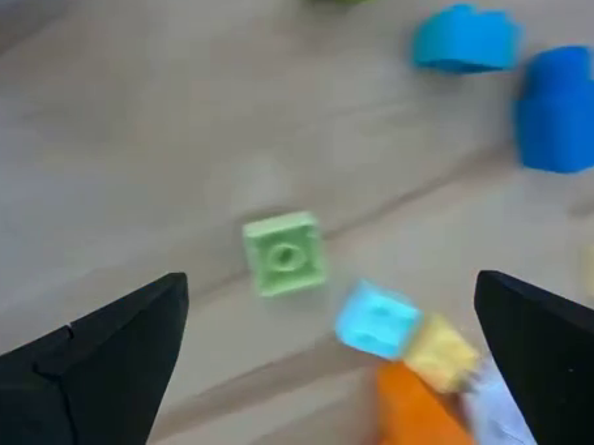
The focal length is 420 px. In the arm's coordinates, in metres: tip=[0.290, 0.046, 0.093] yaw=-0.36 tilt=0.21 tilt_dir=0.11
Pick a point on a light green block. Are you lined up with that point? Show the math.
Light green block: pixel (283, 252)
Where the gripper would land: (277, 199)
Offset right in the picture ≈ 0.000 m
Offset up in the picture ≈ -0.022 m
Picture right, in the arm's axes = (cos(yaw), sin(yaw)) = (cos(-0.36), sin(-0.36)) = (0.936, -0.352)
Picture up, in the arm's axes = (-sin(yaw), cos(yaw)) = (0.352, 0.936)
Move = offset right × picture right + offset up × picture up = 0.000 × (0.936, -0.352) + (-0.022) × (0.352, 0.936) = (-0.008, -0.021) m
Target = tip + move = (0.290, 0.046) + (-0.008, -0.021) = (0.282, 0.025) m
Length of the move = √((-0.008)² + (-0.021)²) = 0.022 m
Lined up (within 0.02 m)? 0.022 ≥ 0.02, so no
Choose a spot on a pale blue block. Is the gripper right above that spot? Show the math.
Pale blue block: pixel (375, 320)
Where the gripper would land: (277, 199)
Offset right in the picture ≈ 0.048 m
Offset up in the picture ≈ -0.062 m
Picture right, in the arm's axes = (cos(yaw), sin(yaw)) = (cos(-0.36), sin(-0.36)) = (0.936, -0.352)
Picture up, in the arm's axes = (-sin(yaw), cos(yaw)) = (0.352, 0.936)
Move = offset right × picture right + offset up × picture up = 0.048 × (0.936, -0.352) + (-0.062) × (0.352, 0.936) = (0.023, -0.075) m
Target = tip + move = (0.290, 0.046) + (0.023, -0.075) = (0.313, -0.029) m
Length of the move = √(0.023² + (-0.075)²) = 0.078 m
Lined up (within 0.02 m)? 0.078 ≥ 0.02, so no
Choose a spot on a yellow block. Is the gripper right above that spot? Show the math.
Yellow block: pixel (441, 351)
Where the gripper would land: (277, 199)
Offset right in the picture ≈ 0.088 m
Offset up in the picture ≈ -0.086 m
Picture right, in the arm's axes = (cos(yaw), sin(yaw)) = (cos(-0.36), sin(-0.36)) = (0.936, -0.352)
Picture up, in the arm's axes = (-sin(yaw), cos(yaw)) = (0.352, 0.936)
Move = offset right × picture right + offset up × picture up = 0.088 × (0.936, -0.352) + (-0.086) × (0.352, 0.936) = (0.052, -0.111) m
Target = tip + move = (0.290, 0.046) + (0.052, -0.111) = (0.342, -0.065) m
Length of the move = √(0.052² + (-0.111)²) = 0.123 m
Lined up (within 0.02 m)? 0.123 ≥ 0.02, so no
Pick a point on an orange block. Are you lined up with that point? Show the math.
Orange block: pixel (422, 409)
Where the gripper would land: (277, 199)
Offset right in the picture ≈ 0.072 m
Offset up in the picture ≈ -0.111 m
Picture right, in the arm's axes = (cos(yaw), sin(yaw)) = (cos(-0.36), sin(-0.36)) = (0.936, -0.352)
Picture up, in the arm's axes = (-sin(yaw), cos(yaw)) = (0.352, 0.936)
Move = offset right × picture right + offset up × picture up = 0.072 × (0.936, -0.352) + (-0.111) × (0.352, 0.936) = (0.028, -0.129) m
Target = tip + move = (0.290, 0.046) + (0.028, -0.129) = (0.318, -0.083) m
Length of the move = √(0.028² + (-0.129)²) = 0.132 m
Lined up (within 0.02 m)? 0.132 ≥ 0.02, so no
